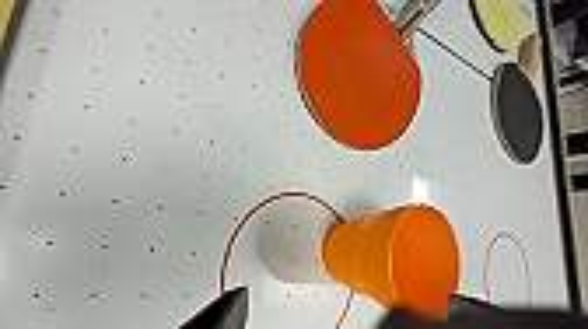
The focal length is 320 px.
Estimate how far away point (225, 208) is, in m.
0.226
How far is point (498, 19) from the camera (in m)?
0.507
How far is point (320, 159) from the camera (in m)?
0.281
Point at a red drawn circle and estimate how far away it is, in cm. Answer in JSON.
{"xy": [281, 194], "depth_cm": 25.4}
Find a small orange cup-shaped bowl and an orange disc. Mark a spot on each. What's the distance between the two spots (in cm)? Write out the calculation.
Small orange cup-shaped bowl: at (390, 250), depth ≈ 19.9 cm
Orange disc: at (358, 68), depth ≈ 31.3 cm
Gap across the image ≈ 14.9 cm
Depth gap = 31.3 - 19.9 = 11.4 cm
Straight-line distance = sqrt(gap across the image^2 + depth gap^2) = sqrt(14.9^2 + 11.4^2) = 18.8 cm
